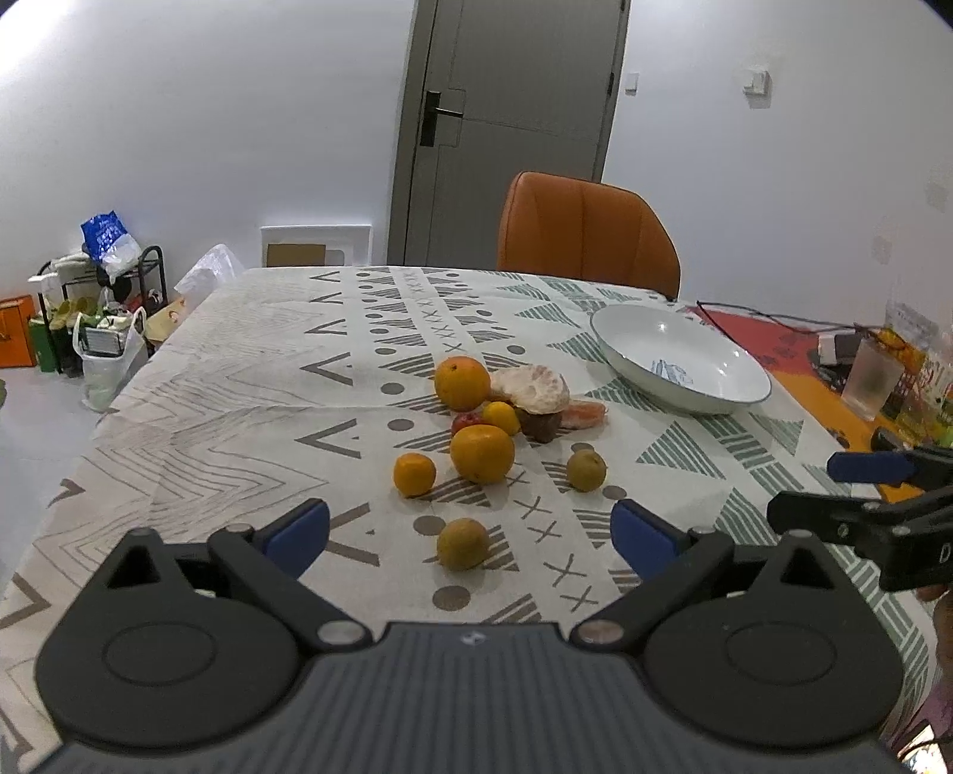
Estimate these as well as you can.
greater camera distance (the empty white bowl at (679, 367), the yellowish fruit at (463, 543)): the empty white bowl
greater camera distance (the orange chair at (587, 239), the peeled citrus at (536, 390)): the orange chair
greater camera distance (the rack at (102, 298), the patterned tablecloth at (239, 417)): the rack
